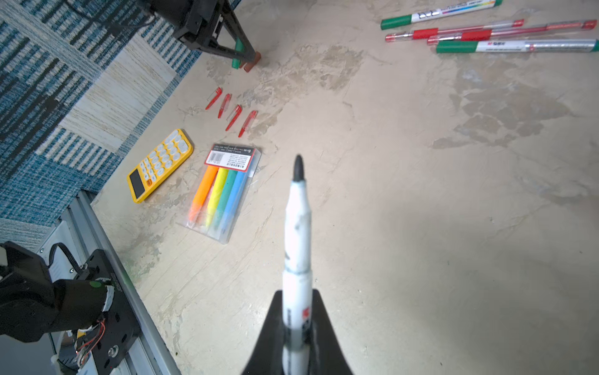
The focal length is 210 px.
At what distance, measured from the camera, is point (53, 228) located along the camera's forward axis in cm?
49.9

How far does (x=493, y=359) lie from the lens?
0.16m

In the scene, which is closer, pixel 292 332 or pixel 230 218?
pixel 292 332

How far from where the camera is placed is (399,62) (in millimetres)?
296

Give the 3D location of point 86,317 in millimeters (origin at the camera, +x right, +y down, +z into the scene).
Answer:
(-298, 176, 300)

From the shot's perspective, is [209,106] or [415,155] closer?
[415,155]

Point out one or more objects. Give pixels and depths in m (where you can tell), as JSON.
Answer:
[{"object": "uncapped white marker", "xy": [296, 227]}, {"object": "highlighter pack", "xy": [223, 194], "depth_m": 0.312}]

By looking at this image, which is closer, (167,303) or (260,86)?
(167,303)

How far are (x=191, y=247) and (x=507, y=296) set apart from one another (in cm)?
36.1

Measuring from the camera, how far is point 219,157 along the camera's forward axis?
0.34 m

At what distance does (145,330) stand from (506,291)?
414 mm

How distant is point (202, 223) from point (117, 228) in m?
0.23

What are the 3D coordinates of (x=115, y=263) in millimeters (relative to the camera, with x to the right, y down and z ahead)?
(-316, 129, 369)

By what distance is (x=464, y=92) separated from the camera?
24.6cm

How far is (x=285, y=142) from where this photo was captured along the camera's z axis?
0.32 meters

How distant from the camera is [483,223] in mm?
195

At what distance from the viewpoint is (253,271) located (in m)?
0.27

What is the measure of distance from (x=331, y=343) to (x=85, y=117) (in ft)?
2.17
